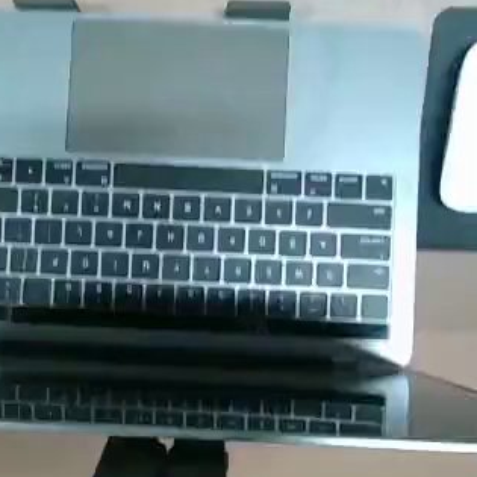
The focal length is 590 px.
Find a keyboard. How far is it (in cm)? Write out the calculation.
Position in the image: (71, 241)
Edge pixels: (166, 325), (174, 165)
Size in the image = √((174 − 166)² + (325 − 165)²) = 160 px
Actual size ≈ 9.9 cm
Depth = focal length × actual size ÷ size in the image = 590 × 9.9 ÷ 160 = 36.5 cm
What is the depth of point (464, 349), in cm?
45.4
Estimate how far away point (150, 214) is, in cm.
36.2
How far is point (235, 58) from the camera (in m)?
0.361
